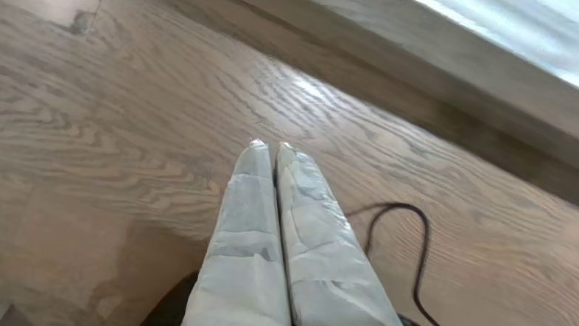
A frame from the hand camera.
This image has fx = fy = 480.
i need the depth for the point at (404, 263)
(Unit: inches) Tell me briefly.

From the viewpoint of this photo, the point at (404, 263) is 33.8in away.

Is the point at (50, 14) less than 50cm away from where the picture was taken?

no

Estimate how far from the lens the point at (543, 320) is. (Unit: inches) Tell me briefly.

The point at (543, 320) lies at roughly 36.8in from the camera.

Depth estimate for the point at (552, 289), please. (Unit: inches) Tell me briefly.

Along the camera's viewing axis, the point at (552, 289) is 36.1in out.

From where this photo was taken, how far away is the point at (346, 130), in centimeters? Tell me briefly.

From where the picture was taken, the point at (346, 130) is about 78.8cm away.

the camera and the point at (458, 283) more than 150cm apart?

no

